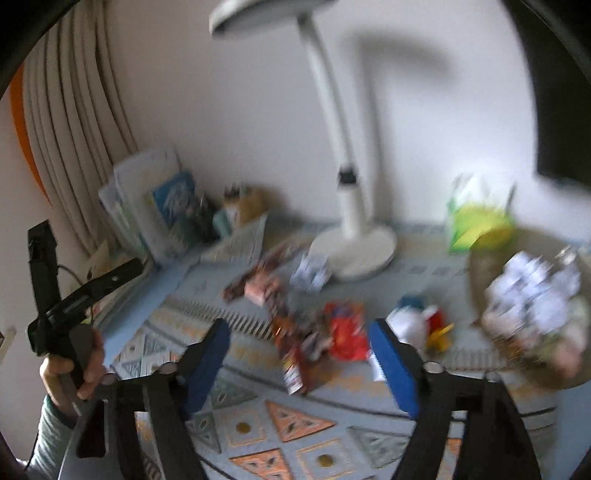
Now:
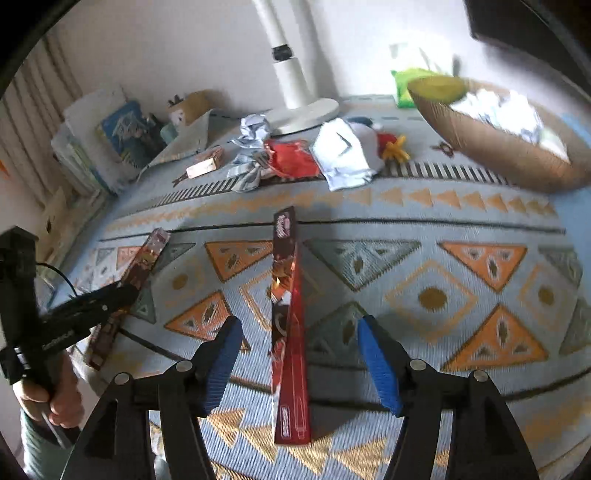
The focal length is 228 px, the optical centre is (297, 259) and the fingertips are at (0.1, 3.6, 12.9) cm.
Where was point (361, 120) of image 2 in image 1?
[414, 302]
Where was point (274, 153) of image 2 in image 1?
[335, 328]
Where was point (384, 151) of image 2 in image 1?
[430, 336]
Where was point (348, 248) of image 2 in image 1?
[380, 438]
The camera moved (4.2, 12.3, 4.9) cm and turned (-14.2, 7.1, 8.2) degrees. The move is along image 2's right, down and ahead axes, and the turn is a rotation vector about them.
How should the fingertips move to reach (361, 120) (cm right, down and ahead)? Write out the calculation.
Match in image 1: (414, 302)
Lens distortion: too large to triangulate
Depth by eye ≈ 20.5 cm
Right of the camera ≈ 6.9 cm
Down from the camera ≈ -14.9 cm
Offset = (right, down, depth) - fingertips = (6.9, -14.9, 20.5) - (0.1, 3.6, 12.9) = (6.8, -18.5, 7.6) cm
Between the fingers? no
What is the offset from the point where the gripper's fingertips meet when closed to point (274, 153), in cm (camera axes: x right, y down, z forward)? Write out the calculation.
Match in image 1: (335, 328)
Lens distortion: too large to triangulate
Depth by eye ≈ 21.8 cm
Right of the camera ≈ -2.4 cm
Down from the camera ≈ -11.1 cm
Offset = (right, down, depth) - fingertips = (-2.4, -11.1, 21.8) - (0.1, 3.6, 12.9) = (-2.5, -14.7, 8.9) cm
Between the fingers? no
